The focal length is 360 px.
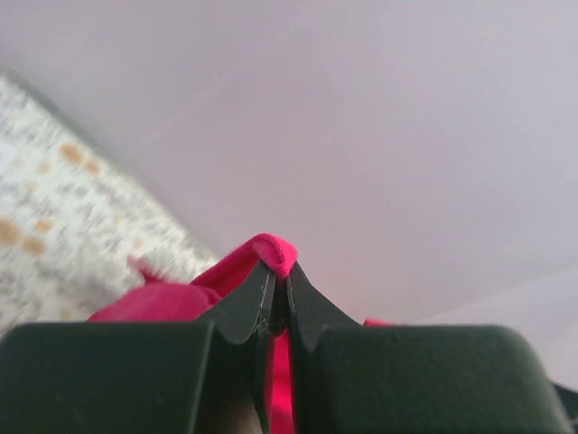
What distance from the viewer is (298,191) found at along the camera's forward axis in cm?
74.2

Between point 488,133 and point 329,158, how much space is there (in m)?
0.298

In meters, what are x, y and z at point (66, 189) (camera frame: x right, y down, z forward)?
(-0.354, -0.051, 0.576)

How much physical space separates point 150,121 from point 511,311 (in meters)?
1.006

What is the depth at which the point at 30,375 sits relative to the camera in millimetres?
31

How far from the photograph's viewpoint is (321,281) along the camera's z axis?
913 millimetres

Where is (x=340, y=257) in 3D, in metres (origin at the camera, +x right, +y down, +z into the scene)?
(0.141, 0.089, 0.858)

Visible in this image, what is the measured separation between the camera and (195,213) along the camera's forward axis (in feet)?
2.571

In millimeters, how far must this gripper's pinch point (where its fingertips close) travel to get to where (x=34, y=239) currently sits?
493

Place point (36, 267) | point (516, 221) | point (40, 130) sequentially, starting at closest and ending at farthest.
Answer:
point (36, 267) < point (40, 130) < point (516, 221)

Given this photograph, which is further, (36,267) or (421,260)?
(421,260)

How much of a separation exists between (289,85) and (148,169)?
1.084ft

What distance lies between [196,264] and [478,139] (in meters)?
0.616

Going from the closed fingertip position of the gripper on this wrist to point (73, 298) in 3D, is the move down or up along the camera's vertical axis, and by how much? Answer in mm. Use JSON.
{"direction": "down", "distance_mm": 95}

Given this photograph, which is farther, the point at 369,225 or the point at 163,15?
the point at 369,225

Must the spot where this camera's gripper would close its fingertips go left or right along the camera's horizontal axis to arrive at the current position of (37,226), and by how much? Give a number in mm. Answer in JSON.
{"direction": "left", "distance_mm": 353}

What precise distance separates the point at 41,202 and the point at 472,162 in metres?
0.763

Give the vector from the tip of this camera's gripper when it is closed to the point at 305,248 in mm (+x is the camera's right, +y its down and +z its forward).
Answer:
(58, 48, 690)

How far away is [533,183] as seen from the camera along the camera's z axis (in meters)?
0.720

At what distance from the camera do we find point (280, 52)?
0.574 metres

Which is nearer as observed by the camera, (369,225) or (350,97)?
(350,97)

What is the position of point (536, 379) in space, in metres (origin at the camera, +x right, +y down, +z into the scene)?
(0.022, 0.014, 0.030)

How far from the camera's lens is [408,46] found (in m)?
0.565

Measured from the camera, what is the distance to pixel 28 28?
554 millimetres

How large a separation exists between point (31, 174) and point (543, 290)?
1.134 meters

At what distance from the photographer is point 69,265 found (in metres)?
0.523

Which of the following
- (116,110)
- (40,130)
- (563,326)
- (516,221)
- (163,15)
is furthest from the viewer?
(563,326)
